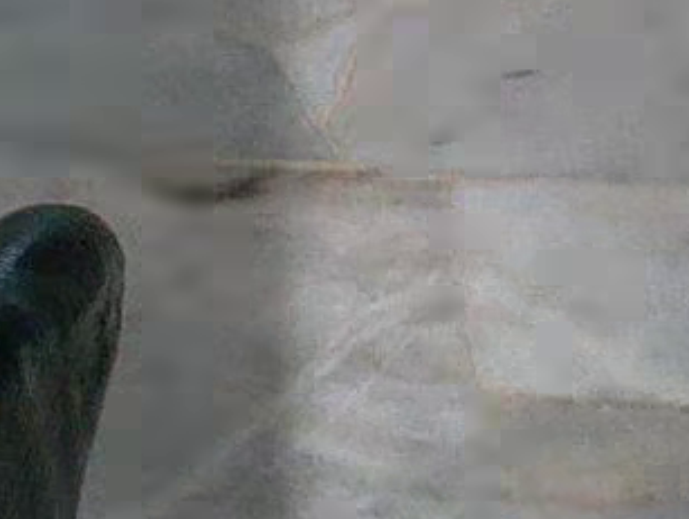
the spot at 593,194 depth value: 62.7 cm
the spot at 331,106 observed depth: 64.2 cm
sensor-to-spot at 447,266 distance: 64.4 cm
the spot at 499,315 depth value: 64.3 cm
